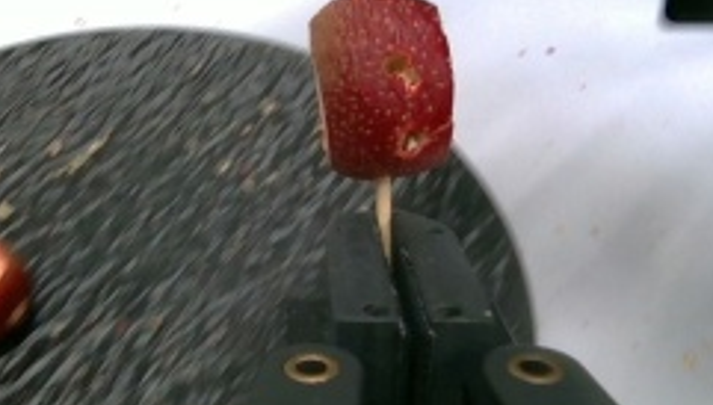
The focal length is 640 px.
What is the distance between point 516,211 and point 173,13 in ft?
0.56

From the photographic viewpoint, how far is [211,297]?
178 millimetres

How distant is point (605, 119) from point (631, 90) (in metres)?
0.03

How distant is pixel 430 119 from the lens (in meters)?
0.08

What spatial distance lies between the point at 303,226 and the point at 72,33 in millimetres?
111

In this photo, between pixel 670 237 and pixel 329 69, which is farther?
pixel 670 237

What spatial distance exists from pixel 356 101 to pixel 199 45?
6.47 inches

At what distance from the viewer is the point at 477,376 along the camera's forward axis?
0.07m

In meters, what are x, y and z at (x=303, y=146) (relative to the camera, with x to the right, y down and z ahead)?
(-0.018, -0.019, 0.217)

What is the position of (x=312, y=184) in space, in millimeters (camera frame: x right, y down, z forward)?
(-15, -6, 208)

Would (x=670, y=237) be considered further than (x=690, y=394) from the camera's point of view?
Yes

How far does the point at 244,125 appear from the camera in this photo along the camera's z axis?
21.9cm

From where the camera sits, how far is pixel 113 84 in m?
0.22

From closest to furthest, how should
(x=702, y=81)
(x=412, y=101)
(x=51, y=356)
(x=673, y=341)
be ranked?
(x=412, y=101), (x=51, y=356), (x=673, y=341), (x=702, y=81)

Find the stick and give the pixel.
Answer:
(380,202)

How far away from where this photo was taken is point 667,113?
285mm

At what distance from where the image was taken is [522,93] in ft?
0.92

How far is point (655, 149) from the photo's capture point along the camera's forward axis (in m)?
0.27
